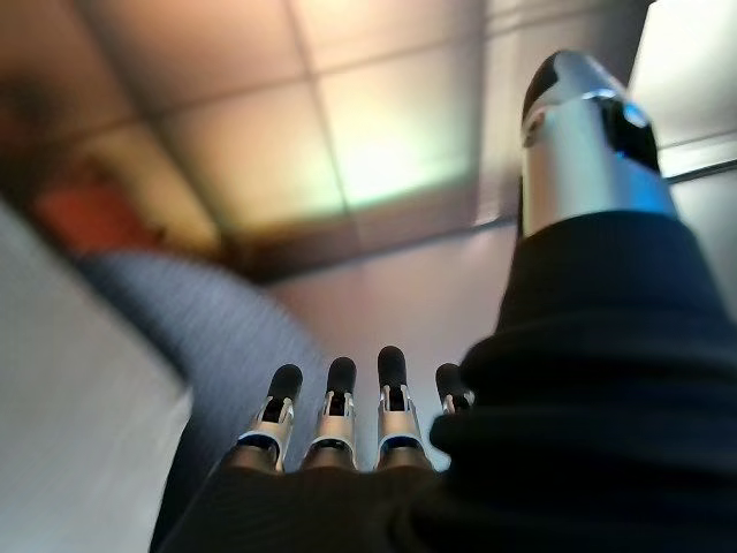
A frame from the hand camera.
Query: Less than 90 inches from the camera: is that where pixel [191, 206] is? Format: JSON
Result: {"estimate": true}
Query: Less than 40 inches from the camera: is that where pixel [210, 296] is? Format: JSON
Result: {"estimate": true}
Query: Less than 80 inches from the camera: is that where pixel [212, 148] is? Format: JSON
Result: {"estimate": true}
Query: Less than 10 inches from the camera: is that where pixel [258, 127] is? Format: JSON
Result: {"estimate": false}
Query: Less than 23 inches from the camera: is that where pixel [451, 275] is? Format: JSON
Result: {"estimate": false}
